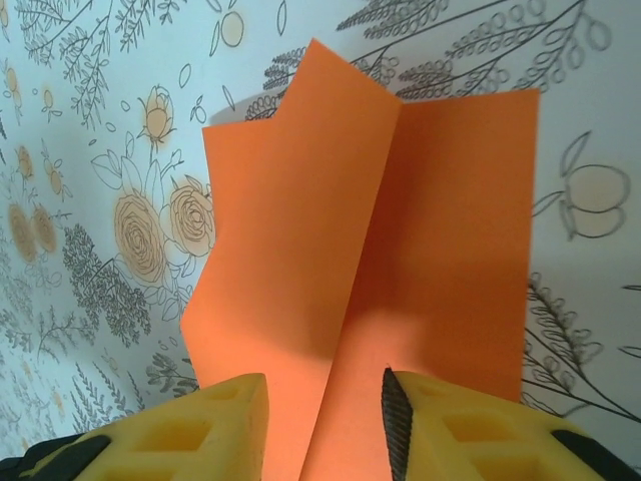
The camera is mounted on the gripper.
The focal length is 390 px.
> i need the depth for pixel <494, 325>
Its depth is about 3.4 in.
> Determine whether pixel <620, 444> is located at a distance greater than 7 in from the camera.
no
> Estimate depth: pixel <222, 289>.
About 4.5 in from the camera.
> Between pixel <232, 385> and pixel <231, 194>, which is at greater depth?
Pixel <231, 194> is farther.
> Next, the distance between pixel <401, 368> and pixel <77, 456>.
2.8 in
